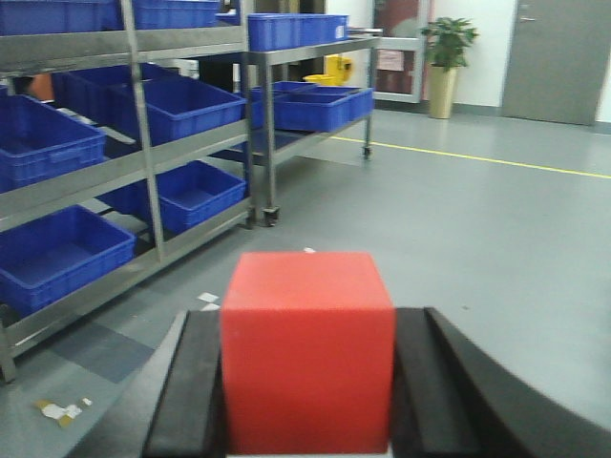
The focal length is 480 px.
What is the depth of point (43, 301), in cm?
150.5
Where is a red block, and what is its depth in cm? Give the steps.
Position in the image: (308, 319)
Opposite edges: (222, 353), (392, 353)
Size in pixels = 392 - 222 = 170 px
True size: about 3.2 cm
Depth = focal length * true size / size in pixels = 480 * 3.2 / 170 = 9.0 cm
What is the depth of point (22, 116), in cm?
171.6
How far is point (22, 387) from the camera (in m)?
1.461
